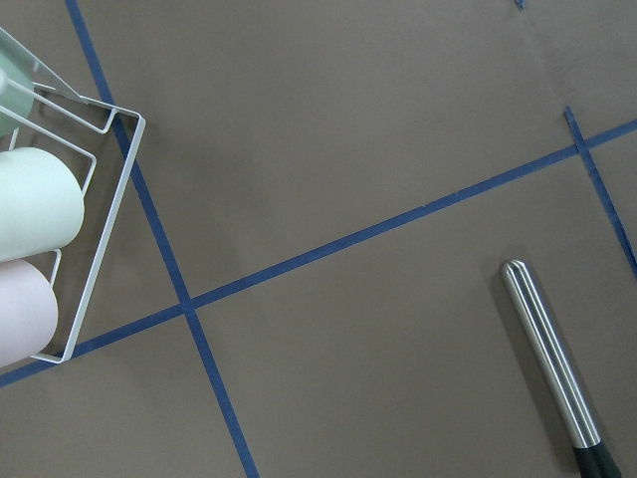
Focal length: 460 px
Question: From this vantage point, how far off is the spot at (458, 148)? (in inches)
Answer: 17.2 in.

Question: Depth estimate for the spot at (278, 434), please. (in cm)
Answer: 41.0 cm.

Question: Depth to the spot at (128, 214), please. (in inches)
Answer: 16.5 in.

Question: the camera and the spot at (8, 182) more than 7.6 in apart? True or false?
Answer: True.

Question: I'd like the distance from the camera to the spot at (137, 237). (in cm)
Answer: 41.7 cm.

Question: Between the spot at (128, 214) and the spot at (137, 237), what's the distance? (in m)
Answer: 0.022 m.

